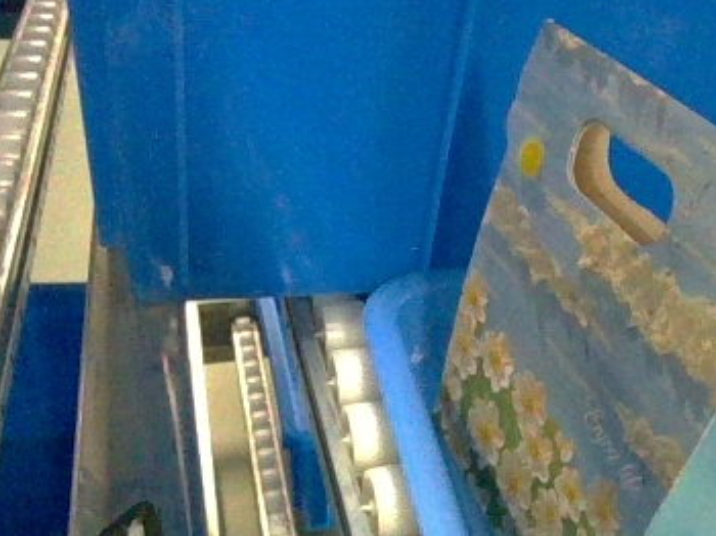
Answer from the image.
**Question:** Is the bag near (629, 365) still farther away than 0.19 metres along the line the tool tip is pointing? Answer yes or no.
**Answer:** No

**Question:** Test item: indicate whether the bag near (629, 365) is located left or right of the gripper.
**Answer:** Right

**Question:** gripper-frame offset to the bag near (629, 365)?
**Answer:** Right by 0.038 metres, down by 0.042 metres and forward by 0.104 metres

